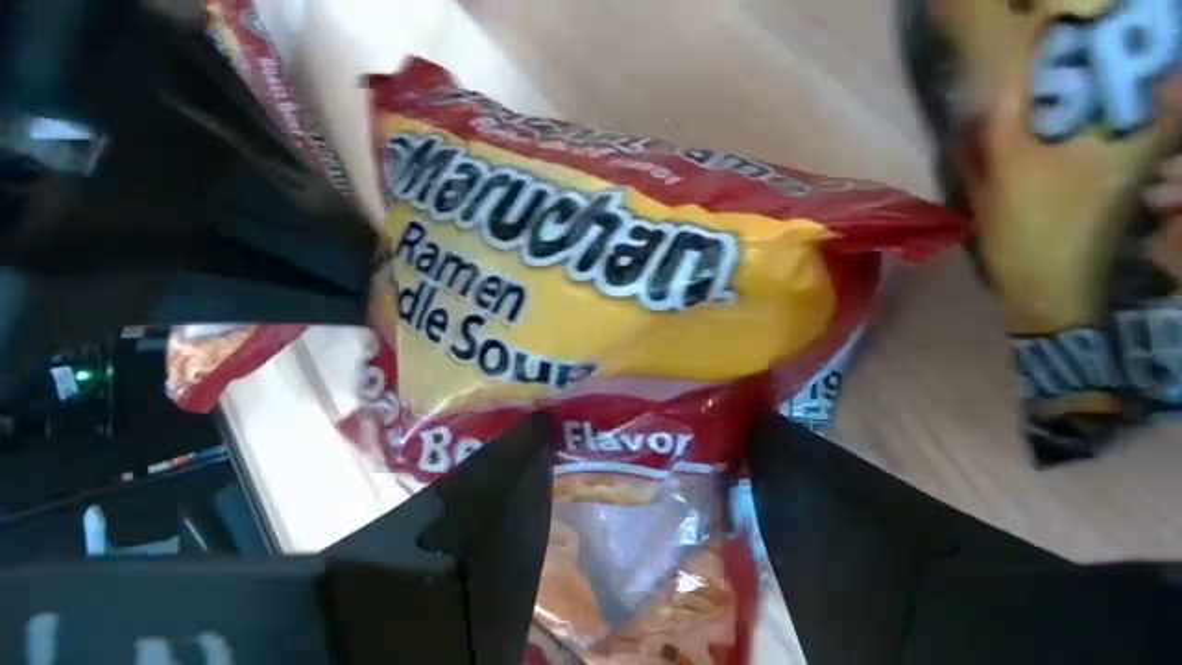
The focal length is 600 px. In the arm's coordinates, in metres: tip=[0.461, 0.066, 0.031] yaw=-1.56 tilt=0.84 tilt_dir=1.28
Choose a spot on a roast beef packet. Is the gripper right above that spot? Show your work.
Roast beef packet: at (628, 316)
Where the gripper would land: (657, 439)
Offset right in the image ≈ 0.009 m, ignoring height (the point only appears left of the landing spot because of the viewpoint)
Offset up in the image ≈ 0.024 m
Image right, in the arm's axes = (cos(yaw), sin(yaw)) = (cos(-1.56), sin(-1.56)) = (0.011, -1.000)
Image up, in the arm's axes = (-sin(yaw), cos(yaw)) = (1.000, 0.011)
Move = offset right × image right + offset up × image up = 0.009 × (0.011, -1.000) + 0.024 × (1.000, 0.011) = (0.024, -0.009) m
New position = tip + move = (0.461, 0.066) + (0.024, -0.009) = (0.485, 0.057) m
Length of the move = √(0.024² + (-0.009)²) = 0.026 m
Lined up (within 0.02 m)? 0.026 ≥ 0.02, so no
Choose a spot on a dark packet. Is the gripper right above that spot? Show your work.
Dark packet: at (1070, 204)
Where the gripper would land: (657, 439)
Offset right in the image ≈ 0.057 m
Offset up in the image ≈ 0.038 m
Image right, in the arm's axes = (cos(yaw), sin(yaw)) = (cos(-1.56), sin(-1.56)) = (0.011, -1.000)
Image up, in the arm's axes = (-sin(yaw), cos(yaw)) = (1.000, 0.011)
Move = offset right × image right + offset up × image up = 0.057 × (0.011, -1.000) + 0.038 × (1.000, 0.011) = (0.039, -0.057) m
New position = tip + move = (0.461, 0.066) + (0.039, -0.057) = (0.500, 0.009) m
Length of the move = √(0.039² + (-0.057)²) = 0.069 m
Lined up (within 0.02 m)? 0.069 ≥ 0.02, so no
